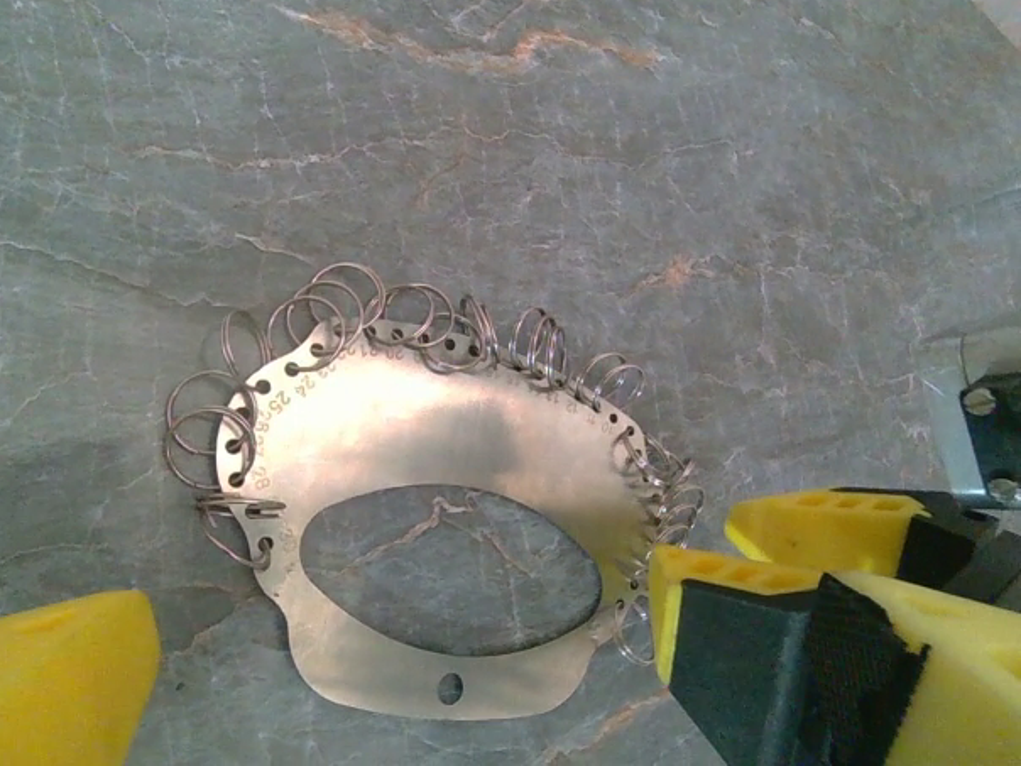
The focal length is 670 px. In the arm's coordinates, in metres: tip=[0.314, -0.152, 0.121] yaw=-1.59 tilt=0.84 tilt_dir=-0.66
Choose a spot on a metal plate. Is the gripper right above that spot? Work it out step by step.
Metal plate: pixel (369, 423)
Spot straight below the gripper: (265, 551)
Error right in the picture ≈ 0.029 m
Error up in the picture ≈ 0.037 m
Picture right, in the arm's axes = (cos(yaw), sin(yaw)) = (cos(-1.59), sin(-1.59)) = (-0.019, -1.000)
Picture up, in the arm's axes = (-sin(yaw), cos(yaw)) = (1.000, -0.019)
Move = error right * picture right + error up * picture up = 0.029 * (-0.019, -1.000) + 0.037 * (1.000, -0.019) = (0.036, -0.030) m
Target = tip + move = (0.314, -0.152) + (0.036, -0.030) = (0.350, -0.182) m
Distance to move = sqrt(0.036^2 + (-0.030)^2) = 0.047 m
Lined up (within 0.02 m)? 0.047 >= 0.02, so no
